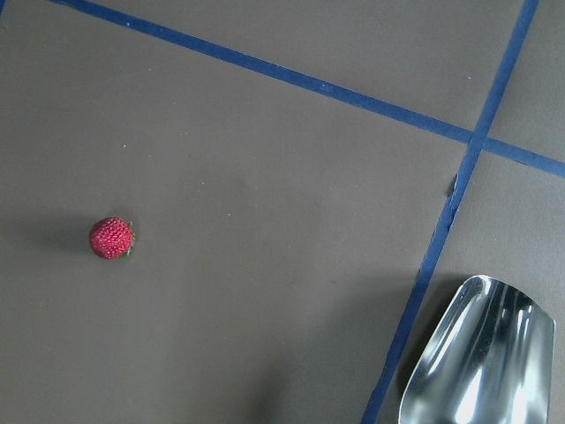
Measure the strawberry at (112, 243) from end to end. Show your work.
Actual size ≈ 3.1 cm
Opposite edges: (106, 218), (116, 257)
Size in the image = √((116 - 106)² + (257 - 218)²) = 40 px
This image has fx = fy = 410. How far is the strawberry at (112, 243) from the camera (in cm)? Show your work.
Depth = focal length · actual size / size in the image = 410 · 3.1 / 40 = 31.8 cm
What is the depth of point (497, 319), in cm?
29.0
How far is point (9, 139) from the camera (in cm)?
33.6
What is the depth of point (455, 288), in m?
0.307
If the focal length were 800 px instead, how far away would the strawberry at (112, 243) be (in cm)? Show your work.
Depth = focal length · actual size / size in the image = 800 · 3.1 / 40 = 62.0 cm
